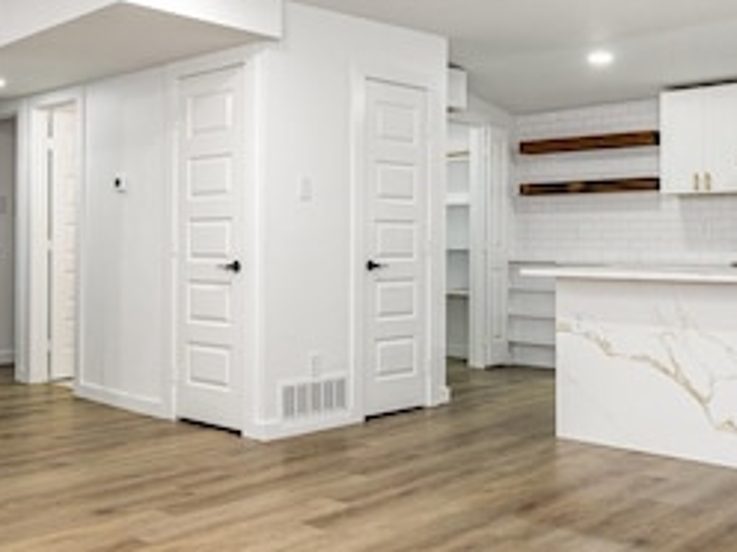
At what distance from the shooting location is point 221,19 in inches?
192

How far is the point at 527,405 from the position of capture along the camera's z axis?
6561 millimetres

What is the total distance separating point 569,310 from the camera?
5.42 m

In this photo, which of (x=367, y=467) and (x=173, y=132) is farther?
(x=173, y=132)

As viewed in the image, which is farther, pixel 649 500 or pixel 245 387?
pixel 245 387

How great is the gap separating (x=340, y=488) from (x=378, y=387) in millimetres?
1790

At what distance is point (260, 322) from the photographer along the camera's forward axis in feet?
17.4

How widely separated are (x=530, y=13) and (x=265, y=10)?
1684 millimetres

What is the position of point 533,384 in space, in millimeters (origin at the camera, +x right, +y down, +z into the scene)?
(1281, 858, 7523)

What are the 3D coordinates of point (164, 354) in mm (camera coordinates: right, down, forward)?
(-1339, 510, 5874)

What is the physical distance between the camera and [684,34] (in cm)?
627

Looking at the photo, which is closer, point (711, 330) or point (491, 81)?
point (711, 330)

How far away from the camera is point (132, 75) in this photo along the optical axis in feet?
20.0

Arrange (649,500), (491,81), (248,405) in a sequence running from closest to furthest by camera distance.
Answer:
(649,500), (248,405), (491,81)

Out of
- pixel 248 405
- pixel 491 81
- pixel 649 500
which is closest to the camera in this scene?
pixel 649 500

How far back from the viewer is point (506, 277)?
8.74 meters

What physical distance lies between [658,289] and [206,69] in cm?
289

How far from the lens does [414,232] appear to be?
6276 millimetres

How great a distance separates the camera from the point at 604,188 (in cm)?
829

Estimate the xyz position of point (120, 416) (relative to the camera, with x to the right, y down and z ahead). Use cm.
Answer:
(-163, 92, 587)

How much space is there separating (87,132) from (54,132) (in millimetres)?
1055

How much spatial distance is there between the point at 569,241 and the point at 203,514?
556 centimetres

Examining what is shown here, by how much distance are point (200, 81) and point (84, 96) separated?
53.5 inches
